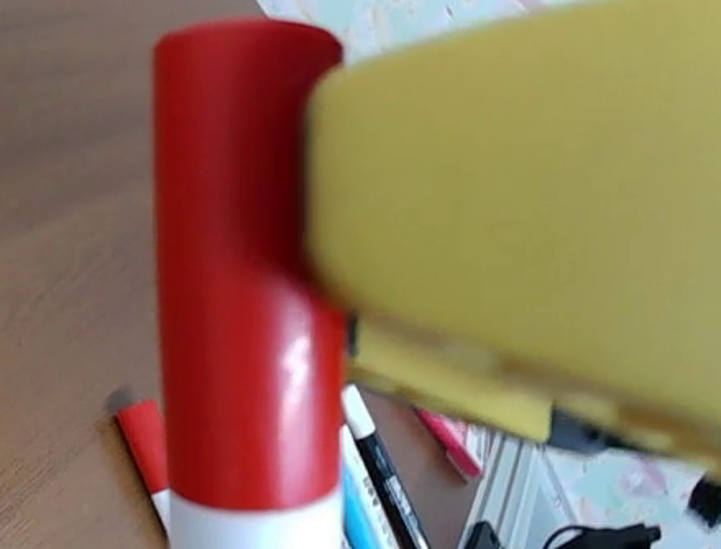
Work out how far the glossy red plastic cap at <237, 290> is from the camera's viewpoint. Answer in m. 0.045 m
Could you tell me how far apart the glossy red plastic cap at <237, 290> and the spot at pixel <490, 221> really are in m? 0.017 m
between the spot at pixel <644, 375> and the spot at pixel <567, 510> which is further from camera The spot at pixel <567, 510>
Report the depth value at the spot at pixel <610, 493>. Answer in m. 0.713 m
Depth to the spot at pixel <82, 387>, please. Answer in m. 0.270 m
